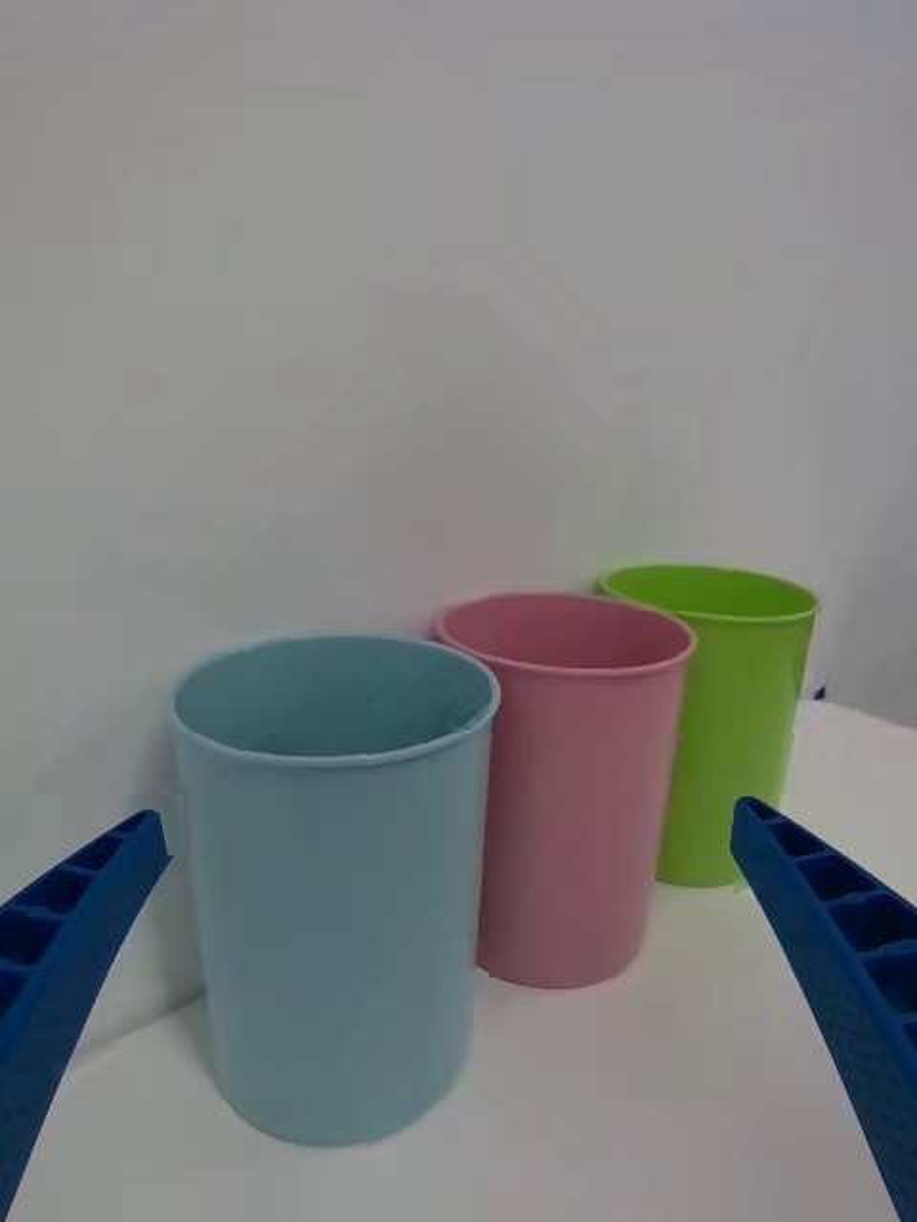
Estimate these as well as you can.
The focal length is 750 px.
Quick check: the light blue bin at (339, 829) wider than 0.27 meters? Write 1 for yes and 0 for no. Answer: 0
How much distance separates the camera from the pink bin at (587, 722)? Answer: 42.0 centimeters
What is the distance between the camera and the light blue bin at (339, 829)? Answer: 31.8 centimeters
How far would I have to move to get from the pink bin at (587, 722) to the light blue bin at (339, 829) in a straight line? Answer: 16.3 centimeters
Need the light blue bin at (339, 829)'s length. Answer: 26.6 centimeters
